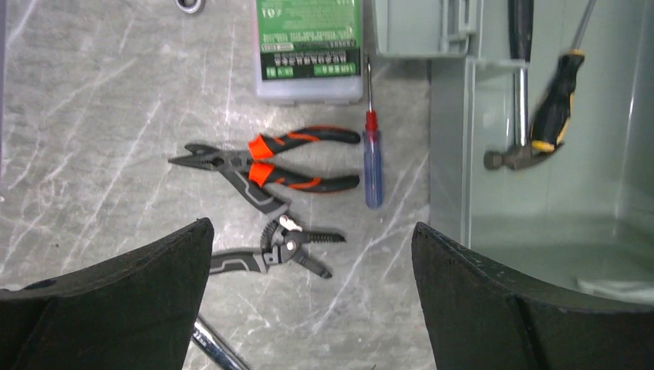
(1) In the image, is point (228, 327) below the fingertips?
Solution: Yes.
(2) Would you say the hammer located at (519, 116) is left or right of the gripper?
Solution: Right.
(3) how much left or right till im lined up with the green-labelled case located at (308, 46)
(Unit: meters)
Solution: Left 0.008 m.
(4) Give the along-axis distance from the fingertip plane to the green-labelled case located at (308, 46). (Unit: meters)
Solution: ~0.156 m.
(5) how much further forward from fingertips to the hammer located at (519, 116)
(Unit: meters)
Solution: ~0.154 m.
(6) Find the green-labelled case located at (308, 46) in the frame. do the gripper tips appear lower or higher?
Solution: Lower.
